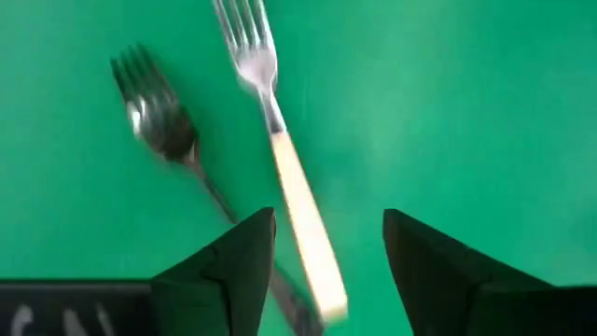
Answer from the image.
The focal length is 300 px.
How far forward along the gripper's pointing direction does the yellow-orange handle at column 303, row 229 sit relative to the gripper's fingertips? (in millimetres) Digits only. 58
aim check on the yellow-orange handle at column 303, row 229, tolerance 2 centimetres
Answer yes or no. No.
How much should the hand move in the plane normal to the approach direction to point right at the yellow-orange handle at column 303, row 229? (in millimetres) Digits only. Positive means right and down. [-9, 39]
